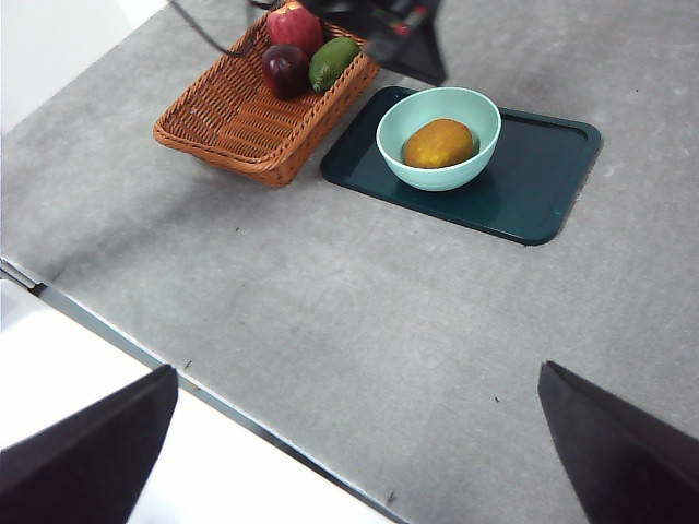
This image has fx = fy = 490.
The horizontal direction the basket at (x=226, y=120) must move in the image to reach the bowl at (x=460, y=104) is right.
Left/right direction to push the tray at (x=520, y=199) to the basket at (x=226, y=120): left.
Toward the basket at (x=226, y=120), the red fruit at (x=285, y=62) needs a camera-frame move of 8.2 cm left, 5.8 cm down and 4.2 cm forward.
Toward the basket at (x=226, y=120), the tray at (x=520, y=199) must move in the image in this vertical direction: up.
